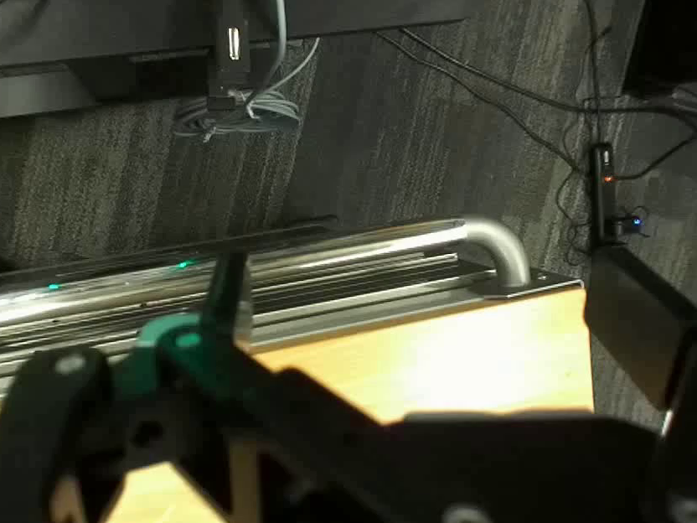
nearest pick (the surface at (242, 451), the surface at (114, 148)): surface at (242, 451)
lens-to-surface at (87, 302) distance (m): 0.359
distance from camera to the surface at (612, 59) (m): 1.215
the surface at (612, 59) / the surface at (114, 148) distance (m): 0.954
